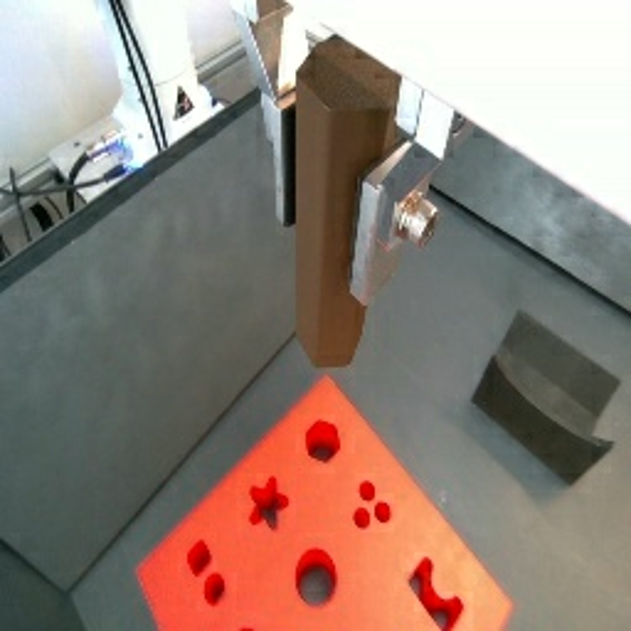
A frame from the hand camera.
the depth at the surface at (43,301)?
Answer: Around 36.3 centimeters.
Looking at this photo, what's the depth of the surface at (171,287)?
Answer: That's 42.6 centimeters.
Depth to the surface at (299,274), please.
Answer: Approximately 17.0 centimeters.
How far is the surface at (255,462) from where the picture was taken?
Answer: Its depth is about 38.4 centimeters.
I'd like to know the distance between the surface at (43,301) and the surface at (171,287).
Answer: ~11.9 centimeters
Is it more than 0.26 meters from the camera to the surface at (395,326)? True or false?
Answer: true
